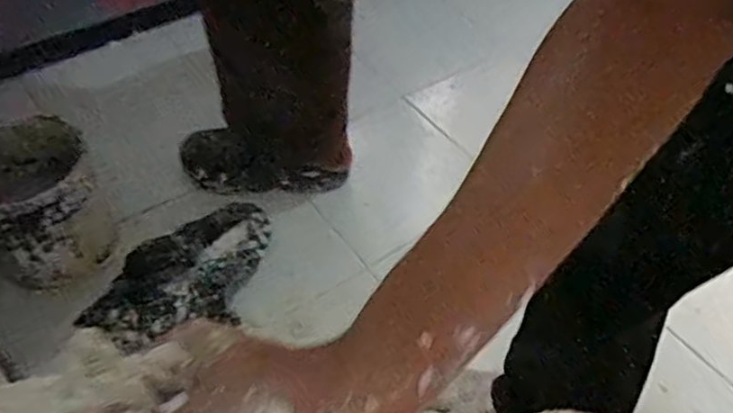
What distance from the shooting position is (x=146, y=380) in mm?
271

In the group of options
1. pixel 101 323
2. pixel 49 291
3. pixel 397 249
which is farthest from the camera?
pixel 397 249

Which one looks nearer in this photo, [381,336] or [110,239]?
[381,336]

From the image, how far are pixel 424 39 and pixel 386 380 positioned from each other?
1.672m

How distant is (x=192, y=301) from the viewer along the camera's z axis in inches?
34.60

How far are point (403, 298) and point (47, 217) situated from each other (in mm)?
765

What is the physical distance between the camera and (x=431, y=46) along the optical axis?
182.0cm

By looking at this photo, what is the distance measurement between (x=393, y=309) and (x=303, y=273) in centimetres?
76.4

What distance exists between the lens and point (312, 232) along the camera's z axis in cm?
108.2

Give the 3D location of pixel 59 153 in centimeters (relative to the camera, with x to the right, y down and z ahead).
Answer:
(-47.4, -8.2, 101.0)

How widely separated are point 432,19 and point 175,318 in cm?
121.8

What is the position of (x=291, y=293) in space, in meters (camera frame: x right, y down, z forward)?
(-0.114, 0.133, 0.988)

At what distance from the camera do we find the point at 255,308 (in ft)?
3.132

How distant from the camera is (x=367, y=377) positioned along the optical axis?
0.248m

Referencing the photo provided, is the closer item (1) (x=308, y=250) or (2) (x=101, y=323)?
(2) (x=101, y=323)

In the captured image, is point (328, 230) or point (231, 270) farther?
point (328, 230)

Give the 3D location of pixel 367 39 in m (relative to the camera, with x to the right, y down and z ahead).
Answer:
(0.004, -0.432, 1.679)

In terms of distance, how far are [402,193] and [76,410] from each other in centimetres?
90.5

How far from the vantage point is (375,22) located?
173.0 centimetres

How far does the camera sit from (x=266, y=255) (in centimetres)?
101.8

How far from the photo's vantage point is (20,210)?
864mm

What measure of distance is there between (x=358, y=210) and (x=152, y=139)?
357mm

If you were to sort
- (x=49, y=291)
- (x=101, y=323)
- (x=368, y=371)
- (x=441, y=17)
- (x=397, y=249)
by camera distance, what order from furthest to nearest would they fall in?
(x=441, y=17)
(x=397, y=249)
(x=49, y=291)
(x=101, y=323)
(x=368, y=371)
